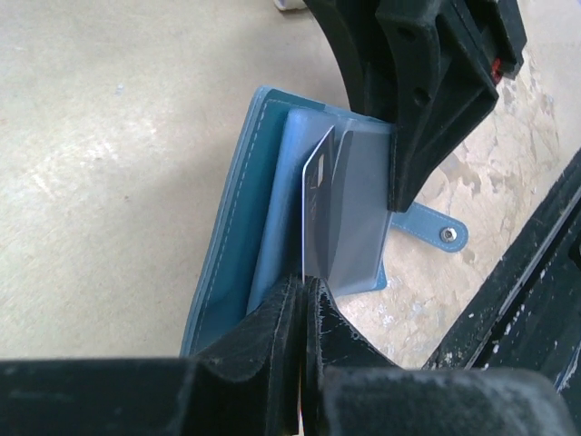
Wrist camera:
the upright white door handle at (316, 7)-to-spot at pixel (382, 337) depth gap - can't see any upright white door handle
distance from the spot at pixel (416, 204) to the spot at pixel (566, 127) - 28cm
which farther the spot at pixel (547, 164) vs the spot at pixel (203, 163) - the spot at pixel (547, 164)
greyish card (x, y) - (323, 213)
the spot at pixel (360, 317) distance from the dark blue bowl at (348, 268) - no dark blue bowl in this image
